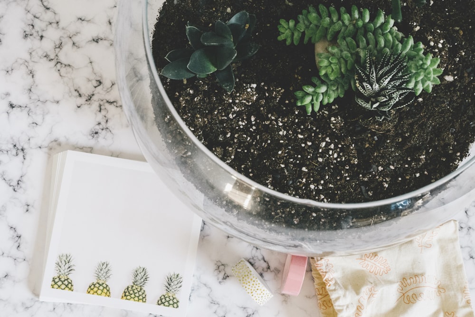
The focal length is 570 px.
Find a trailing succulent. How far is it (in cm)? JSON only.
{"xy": [354, 52], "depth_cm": 42.1}
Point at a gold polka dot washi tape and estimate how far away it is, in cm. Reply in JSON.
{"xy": [251, 282], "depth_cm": 55.4}
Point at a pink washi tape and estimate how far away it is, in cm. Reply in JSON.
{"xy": [293, 274], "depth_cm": 54.0}
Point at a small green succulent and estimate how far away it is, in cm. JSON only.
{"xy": [214, 51], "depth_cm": 42.8}
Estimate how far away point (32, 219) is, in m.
0.577
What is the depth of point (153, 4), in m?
0.479
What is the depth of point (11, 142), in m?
0.575
